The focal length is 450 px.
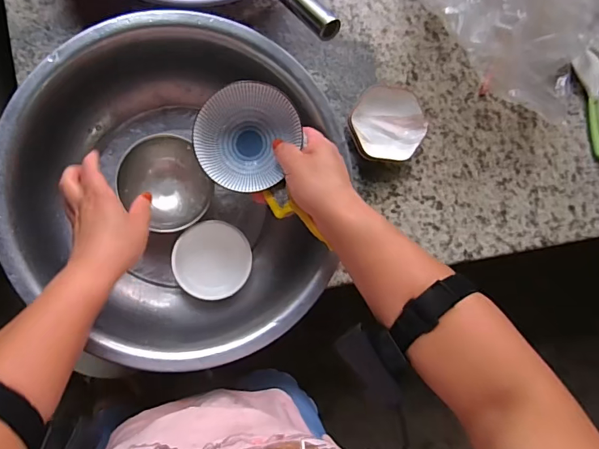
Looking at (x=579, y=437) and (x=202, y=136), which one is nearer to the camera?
(x=579, y=437)

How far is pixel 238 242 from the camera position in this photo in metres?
0.54

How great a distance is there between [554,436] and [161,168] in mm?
445

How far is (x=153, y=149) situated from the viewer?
1.711 feet

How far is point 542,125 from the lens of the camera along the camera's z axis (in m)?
0.71

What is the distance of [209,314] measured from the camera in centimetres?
54.6

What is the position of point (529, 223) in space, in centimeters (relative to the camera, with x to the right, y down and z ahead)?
(32.7, -0.3, 69.5)

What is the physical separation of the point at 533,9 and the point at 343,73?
0.26 metres

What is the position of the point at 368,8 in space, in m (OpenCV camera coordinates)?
(0.093, -0.308, 0.645)

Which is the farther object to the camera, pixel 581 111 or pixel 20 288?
pixel 581 111

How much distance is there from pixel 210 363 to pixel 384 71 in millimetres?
459

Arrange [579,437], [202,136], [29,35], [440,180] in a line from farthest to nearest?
[440,180] → [29,35] → [202,136] → [579,437]

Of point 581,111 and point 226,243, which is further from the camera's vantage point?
point 581,111

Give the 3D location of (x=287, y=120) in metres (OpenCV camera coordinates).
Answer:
(-0.016, -0.109, 0.468)

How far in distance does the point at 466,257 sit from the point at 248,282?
318mm

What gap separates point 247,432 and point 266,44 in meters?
0.39

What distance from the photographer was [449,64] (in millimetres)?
672

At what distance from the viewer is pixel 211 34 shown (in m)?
0.48

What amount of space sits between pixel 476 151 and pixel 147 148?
46.4cm

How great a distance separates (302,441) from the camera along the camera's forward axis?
12.64 inches

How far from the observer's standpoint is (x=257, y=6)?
0.60 m

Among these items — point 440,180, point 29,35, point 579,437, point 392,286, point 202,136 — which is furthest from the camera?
point 440,180

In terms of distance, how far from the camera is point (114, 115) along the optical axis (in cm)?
54.1
